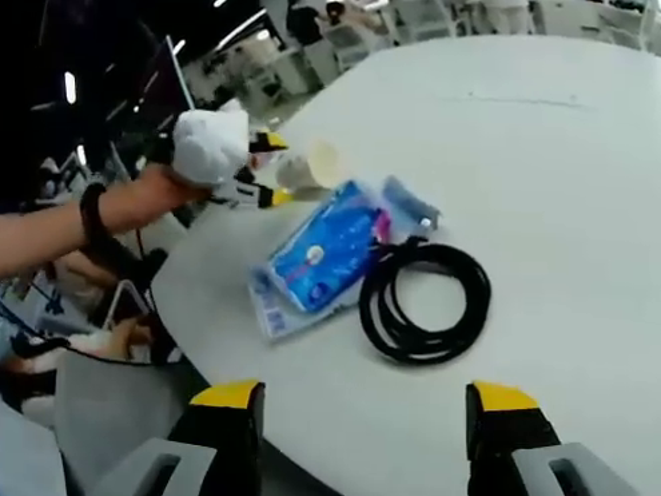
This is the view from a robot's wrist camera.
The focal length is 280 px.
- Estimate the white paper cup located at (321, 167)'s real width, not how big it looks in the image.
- Around 2.2 in
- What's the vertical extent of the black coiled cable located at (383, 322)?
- Around 1.0 in
